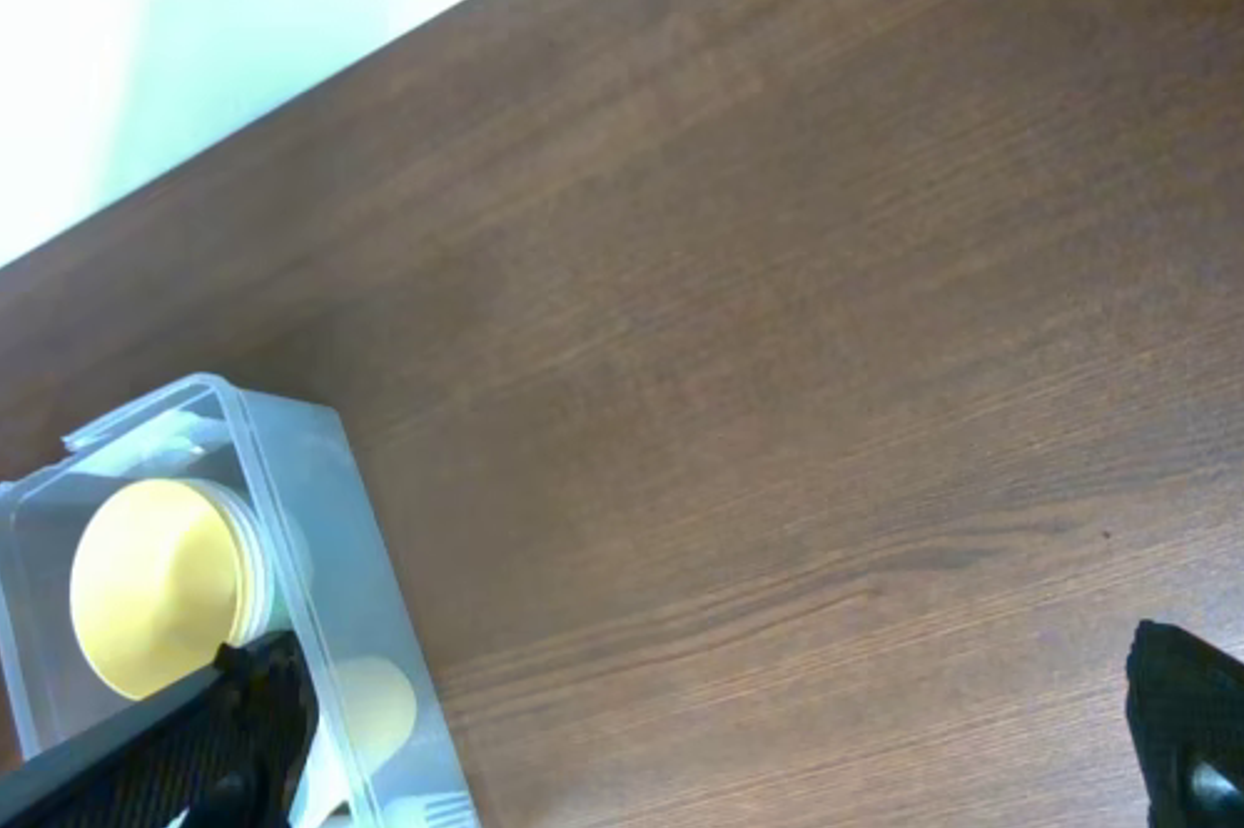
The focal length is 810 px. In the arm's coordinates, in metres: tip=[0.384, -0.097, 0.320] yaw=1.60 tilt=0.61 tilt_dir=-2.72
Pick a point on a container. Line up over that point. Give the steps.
Container: pixel (255, 442)
Going straight down, the gripper lands at: (870, 527)
Offset right in the image ≈ -0.302 m
Offset up in the image ≈ 0.041 m
Image right, in the arm's axes = (cos(yaw), sin(yaw)) = (cos(1.60), sin(1.60)) = (-0.029, 1.000)
Image up, in the arm's axes = (-sin(yaw), cos(yaw)) = (-1.000, -0.029)
Move = offset right × image right + offset up × image up = -0.302 × (-0.029, 1.000) + 0.041 × (-1.000, -0.029) = (-0.032, -0.303) m
New position = tip + move = (0.384, -0.097) + (-0.032, -0.303) = (0.352, -0.400) m
Length of the move = √((-0.032)² + (-0.303)²) = 0.305 m
Lined up to begin with (within 0.02 m)? 0.305 ≥ 0.02, so no
